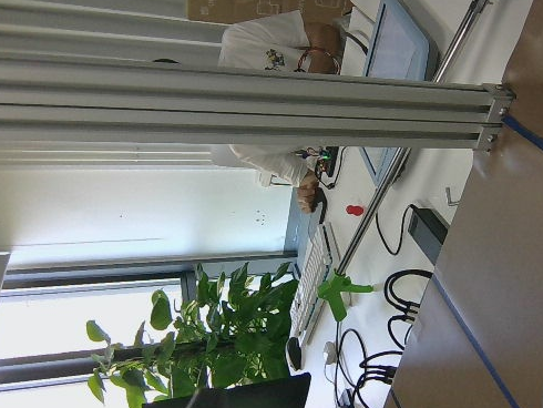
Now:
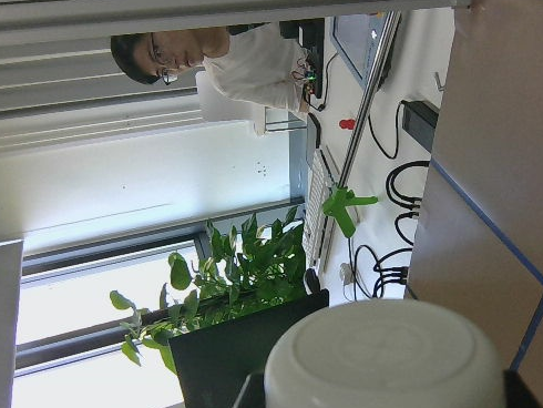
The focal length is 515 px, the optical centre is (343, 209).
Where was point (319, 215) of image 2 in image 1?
[312, 290]
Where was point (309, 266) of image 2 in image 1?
[294, 335]
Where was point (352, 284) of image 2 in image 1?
[335, 365]
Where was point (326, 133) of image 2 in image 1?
[331, 211]
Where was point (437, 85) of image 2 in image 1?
[447, 200]
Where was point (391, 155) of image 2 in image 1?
[393, 251]
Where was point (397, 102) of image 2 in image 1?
[406, 204]
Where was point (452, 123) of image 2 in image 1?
[459, 249]
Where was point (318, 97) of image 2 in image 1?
[329, 175]
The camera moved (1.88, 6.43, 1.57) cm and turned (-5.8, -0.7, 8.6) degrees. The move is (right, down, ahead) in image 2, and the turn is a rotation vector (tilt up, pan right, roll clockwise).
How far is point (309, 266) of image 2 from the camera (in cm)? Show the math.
Same point in image 1: (294, 335)
Lens distortion: small
With the camera's turn undone = (294, 335) rotated by (5.8, 0.7, -8.6) degrees = (316, 286)
Disparity in y = 286 - 266 = 20 px
Pixels from centre = 286 - 209 = 77 px
Depth = (focal length * move down - pixels from centre * move ahead) / disparity = (515 * 6.43 - 77 * 1.57) / 20 = (3311.45 - 120.89) / 20 = 3190.56 / 20 = 159.5 cm
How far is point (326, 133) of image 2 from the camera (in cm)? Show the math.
Same point in image 1: (331, 211)
Lens distortion: small
With the camera's turn undone = (331, 211) rotated by (5.8, 0.7, -8.6) degrees = (334, 160)
Disparity in y = 160 - 133 = 27 px
Pixels from centre = 160 - 209 = -49 px
Depth = (focal length * move down - pixels from centre * move ahead) / disparity = (515 * 6.43 - (-49) * 1.57) / 27 = (3311.45 - (-76.93)) / 27 = 3388.38 / 27 = 125.5 cm
